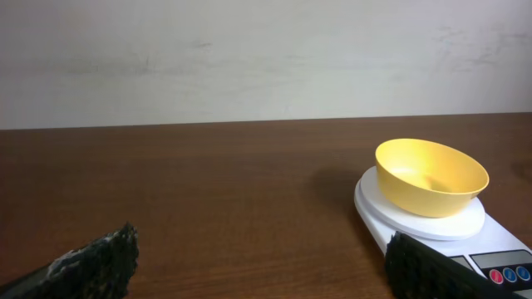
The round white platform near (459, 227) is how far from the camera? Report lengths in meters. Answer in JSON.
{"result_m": 0.294}
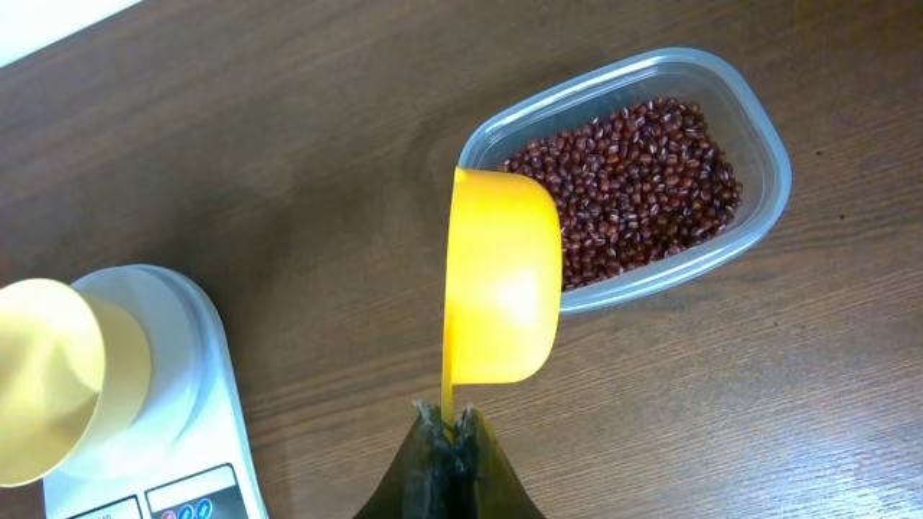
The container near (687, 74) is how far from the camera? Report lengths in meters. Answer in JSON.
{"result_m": 0.252}
